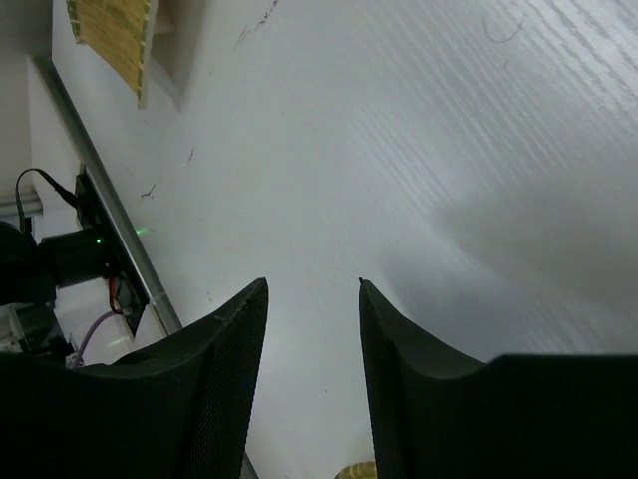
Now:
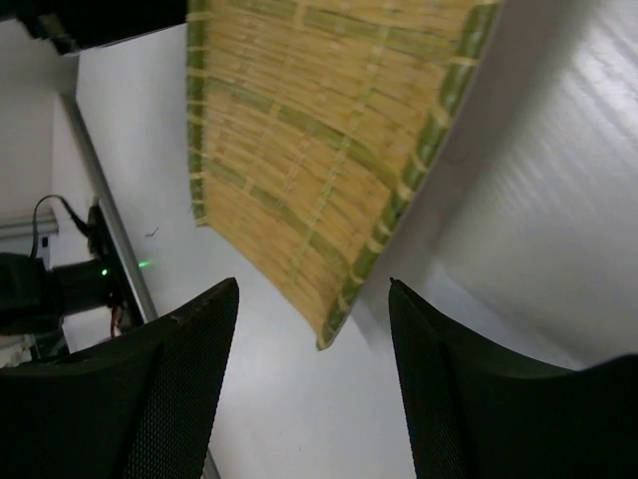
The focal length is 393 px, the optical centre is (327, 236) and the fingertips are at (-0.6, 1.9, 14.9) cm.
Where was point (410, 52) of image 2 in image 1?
out of view
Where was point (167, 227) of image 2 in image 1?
[166, 182]
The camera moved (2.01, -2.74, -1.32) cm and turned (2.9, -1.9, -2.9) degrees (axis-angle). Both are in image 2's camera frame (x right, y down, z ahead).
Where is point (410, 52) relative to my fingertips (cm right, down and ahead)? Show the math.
Match in image 1: out of view, so can't triangulate
Depth ≈ 13.7 cm
Right of the camera = (x − centre x) × depth / focal length = (410 − 327) × 13.7 / 393 = 2.9 cm
Down from the camera = (y − centre y) × depth / focal length = (52 − 236) × 13.7 / 393 = -6.4 cm
From the fingertips = (right, down, depth) − fingertips = (2.9, -6.4, 13.7) − (-0.6, 1.9, 14.9) = (3.5, -8.3, -1.2) cm
Would closing now pinch that exact spot? no
